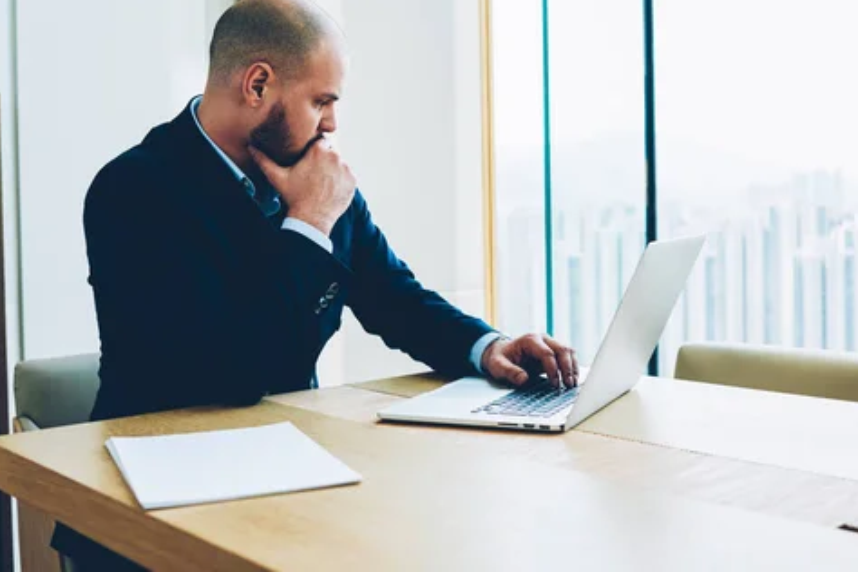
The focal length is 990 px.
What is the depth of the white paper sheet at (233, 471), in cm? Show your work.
Endpoints: (123, 481), (344, 462)
Actual size ≈ 26.4 cm
Apparent size = √((344 - 123)² + (481 - 462)²) = 222 px
Depth = focal length · actual size / apparent size = 990 · 26.4 / 222 = 117.7 cm
